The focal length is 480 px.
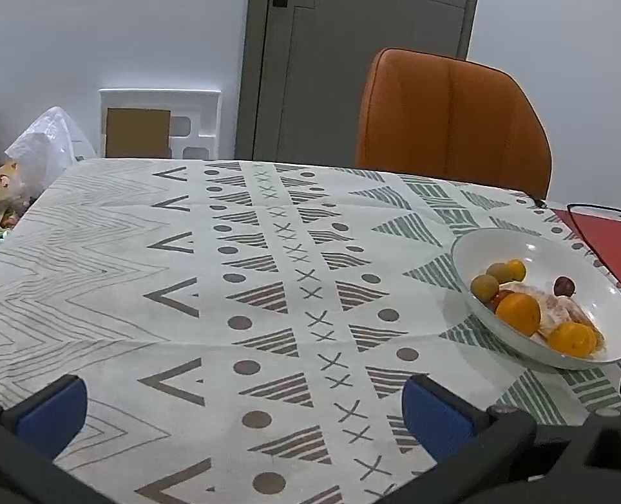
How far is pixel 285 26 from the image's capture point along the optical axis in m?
1.620

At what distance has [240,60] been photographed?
5.438 feet

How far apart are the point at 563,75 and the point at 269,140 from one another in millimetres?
1113

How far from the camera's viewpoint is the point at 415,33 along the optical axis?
1707mm

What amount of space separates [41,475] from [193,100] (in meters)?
1.774

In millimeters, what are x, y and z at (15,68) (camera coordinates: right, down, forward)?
(-1095, -718, 1476)

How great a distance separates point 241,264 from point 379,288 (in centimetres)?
12.4

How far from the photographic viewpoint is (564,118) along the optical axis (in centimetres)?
125.7

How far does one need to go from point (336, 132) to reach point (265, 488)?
1.738 metres

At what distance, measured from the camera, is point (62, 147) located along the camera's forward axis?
4.782 feet

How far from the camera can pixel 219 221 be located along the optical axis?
484 mm

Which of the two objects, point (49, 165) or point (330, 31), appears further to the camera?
point (330, 31)

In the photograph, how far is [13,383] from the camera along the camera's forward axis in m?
0.261

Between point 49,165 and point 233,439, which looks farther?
point 49,165

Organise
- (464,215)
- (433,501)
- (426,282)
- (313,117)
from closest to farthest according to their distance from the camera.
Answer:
(433,501)
(426,282)
(464,215)
(313,117)

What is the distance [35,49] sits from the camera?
146.0cm

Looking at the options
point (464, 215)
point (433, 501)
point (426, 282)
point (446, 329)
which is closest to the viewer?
point (433, 501)

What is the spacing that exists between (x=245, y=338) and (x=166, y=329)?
5.9cm

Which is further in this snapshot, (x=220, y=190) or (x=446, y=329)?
(x=220, y=190)

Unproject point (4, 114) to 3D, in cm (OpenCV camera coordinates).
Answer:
(-118.4, -55.7, 155.0)

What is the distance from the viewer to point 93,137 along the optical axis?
1675mm

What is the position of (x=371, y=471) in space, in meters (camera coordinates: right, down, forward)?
(0.039, 0.129, 0.263)

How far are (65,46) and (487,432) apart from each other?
186.0 cm
